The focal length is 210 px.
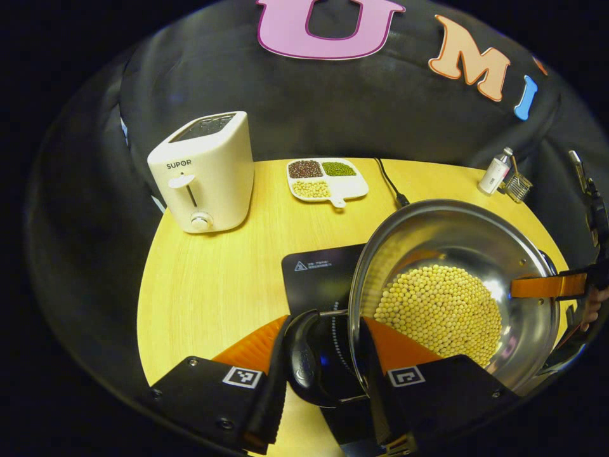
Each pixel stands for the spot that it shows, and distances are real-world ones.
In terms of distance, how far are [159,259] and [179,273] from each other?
0.054 m

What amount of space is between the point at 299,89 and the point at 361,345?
1.517 ft

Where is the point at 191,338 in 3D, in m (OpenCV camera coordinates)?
(-0.145, 0.151, 0.187)

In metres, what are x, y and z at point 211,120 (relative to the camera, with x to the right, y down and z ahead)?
(-0.185, -0.233, 0.308)

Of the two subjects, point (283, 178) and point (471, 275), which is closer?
point (471, 275)

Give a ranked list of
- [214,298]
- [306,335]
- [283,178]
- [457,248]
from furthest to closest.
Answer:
[283,178] → [214,298] → [457,248] → [306,335]

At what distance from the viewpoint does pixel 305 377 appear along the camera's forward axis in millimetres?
82

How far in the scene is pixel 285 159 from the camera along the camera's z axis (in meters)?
0.465

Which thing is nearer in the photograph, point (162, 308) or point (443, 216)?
point (443, 216)

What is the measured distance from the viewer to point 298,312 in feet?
0.601

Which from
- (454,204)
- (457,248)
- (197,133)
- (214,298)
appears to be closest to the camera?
(454,204)

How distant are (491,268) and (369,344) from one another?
0.219 m

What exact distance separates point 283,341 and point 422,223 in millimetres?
173

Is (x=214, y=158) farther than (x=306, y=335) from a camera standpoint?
Yes

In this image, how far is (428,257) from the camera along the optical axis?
20.0 cm

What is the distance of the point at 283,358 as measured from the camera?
0.293ft

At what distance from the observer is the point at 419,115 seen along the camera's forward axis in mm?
380

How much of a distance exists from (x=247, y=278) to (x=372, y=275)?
6.43 inches

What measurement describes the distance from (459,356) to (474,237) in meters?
0.189

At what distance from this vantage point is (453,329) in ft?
0.477

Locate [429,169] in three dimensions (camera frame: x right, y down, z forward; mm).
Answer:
(354, -196, 483)

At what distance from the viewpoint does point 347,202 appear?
36.5cm

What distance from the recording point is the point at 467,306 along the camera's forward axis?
159mm
